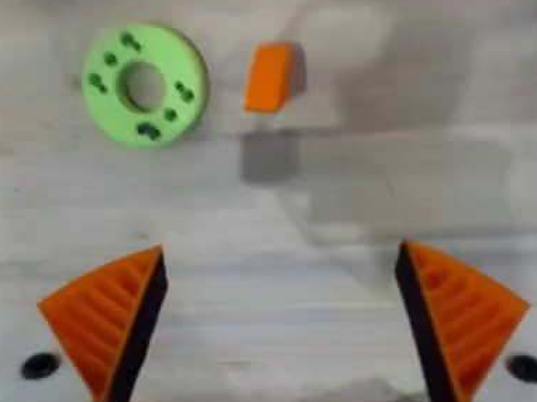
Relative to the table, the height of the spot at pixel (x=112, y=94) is 2cm.
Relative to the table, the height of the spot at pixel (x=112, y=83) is 2cm.
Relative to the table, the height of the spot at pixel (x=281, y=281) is 0cm.
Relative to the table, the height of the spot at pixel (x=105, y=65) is 2cm.
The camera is 39cm above the table.
